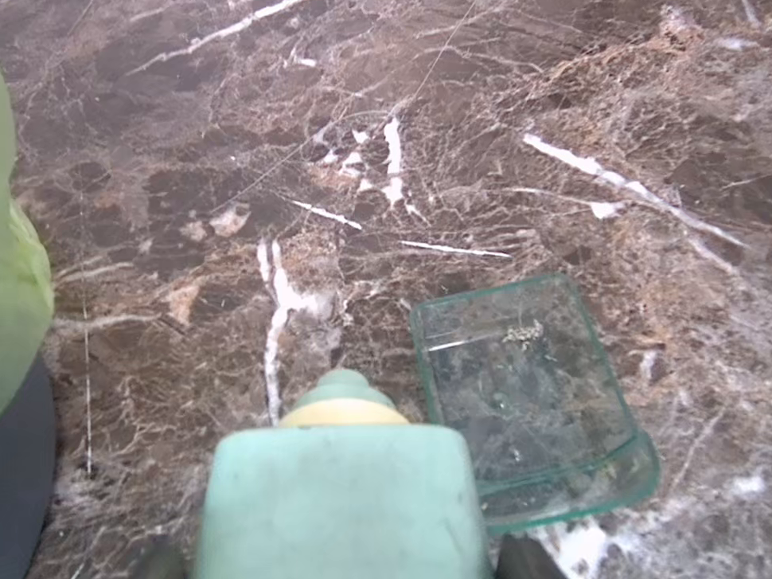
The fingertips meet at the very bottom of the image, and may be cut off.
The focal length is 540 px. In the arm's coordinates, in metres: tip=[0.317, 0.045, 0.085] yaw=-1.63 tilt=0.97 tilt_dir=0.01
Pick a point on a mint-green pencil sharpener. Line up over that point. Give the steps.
Mint-green pencil sharpener: at (329, 577)
Where the gripper would land: (349, 571)
Gap right in the picture ≈ 0.000 m
Gap up in the picture ≈ -0.001 m
Picture right, in the arm's axes = (cos(yaw), sin(yaw)) = (cos(-1.63), sin(-1.63)) = (-0.059, -0.998)
Picture up, in the arm's axes = (-sin(yaw), cos(yaw)) = (0.998, -0.059)
Move = gap right · picture right + gap up · picture up = 0.000 · (-0.059, -0.998) + (-0.001) · (0.998, -0.059) = (-0.001, 0.000) m
Target = tip + move = (0.317, 0.045) + (-0.001, 0.000) = (0.316, 0.045) m
Length of the move = √((-0.001)² + 0.000²) = 0.001 m
Lined up before moving (within 0.02 m)? 0.001 < 0.02, so yes
